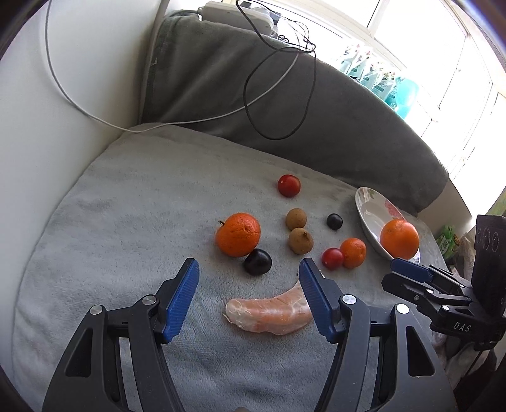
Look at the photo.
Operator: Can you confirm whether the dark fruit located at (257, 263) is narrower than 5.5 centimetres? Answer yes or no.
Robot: Yes.
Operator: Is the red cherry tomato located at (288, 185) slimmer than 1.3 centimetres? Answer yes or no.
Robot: No.
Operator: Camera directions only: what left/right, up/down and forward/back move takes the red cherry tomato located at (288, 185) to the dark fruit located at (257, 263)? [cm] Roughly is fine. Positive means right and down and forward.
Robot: -5, 8, -9
